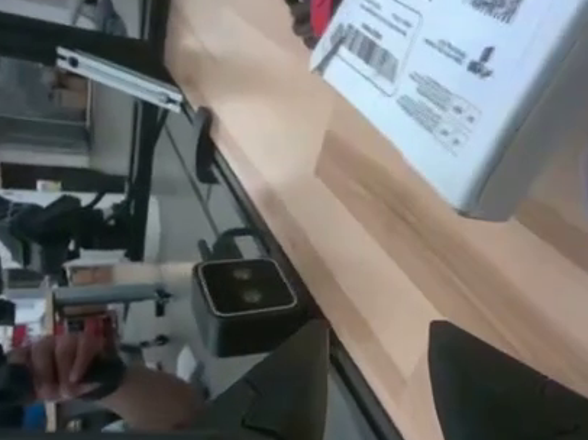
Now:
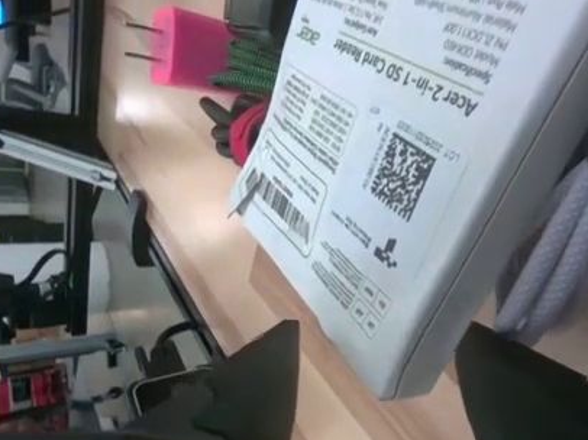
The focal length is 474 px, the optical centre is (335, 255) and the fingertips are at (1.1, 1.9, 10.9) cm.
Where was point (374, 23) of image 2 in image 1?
out of view
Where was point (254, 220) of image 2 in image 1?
[337, 73]
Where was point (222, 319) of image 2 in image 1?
[285, 220]
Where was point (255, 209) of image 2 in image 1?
[339, 61]
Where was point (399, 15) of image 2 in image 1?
out of view
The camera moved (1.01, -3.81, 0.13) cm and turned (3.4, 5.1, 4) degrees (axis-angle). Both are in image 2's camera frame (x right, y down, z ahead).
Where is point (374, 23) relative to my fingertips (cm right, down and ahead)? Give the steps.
Match in image 1: out of view, so can't triangulate
Depth by eye: about 9.5 cm
Right of the camera = (x - centre x) * depth / focal length = (374 - 335) * 9.5 / 474 = 0.8 cm
Down from the camera = (y - centre y) * depth / focal length = (23 - 255) * 9.5 / 474 = -4.6 cm
From the fingertips = (right, down, depth) - fingertips = (0.8, -4.6, 9.5) - (1.1, 1.9, 10.9) = (-0.3, -6.5, -1.4) cm
Would the fingertips close on that exact spot? no
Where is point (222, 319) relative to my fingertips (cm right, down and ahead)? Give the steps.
Match in image 1: (285, 220)
Lens distortion: small
With the camera's turn undone = (285, 220) rotated by (-3.4, -5.1, -4) degrees = (241, 253)
Disparity in y = 253 - 319 = -66 px
Pixels from centre = 253 - 255 = -2 px
Depth = (focal length * move down - pixels from centre * move ahead) / disparity = (474 * (-3.81) - (-2) * 0.13) / (-66) = (-1805.94 - (-0.26)) / (-66) = -1805.68 / (-66) = 27.4 cm
Right of the camera = (x - centre x) * depth / focal length = (222 - 335) * 27.4 / 474 = -6.5 cm
Down from the camera = (y - centre y) * depth / focal length = (319 - 255) * 27.4 / 474 = 3.7 cm
From the fingertips = (right, down, depth) - fingertips = (-6.5, 3.7, 27.4) - (1.1, 1.9, 10.9) = (-7.6, 1.8, 16.5) cm
Would the fingertips close on that exact spot? no
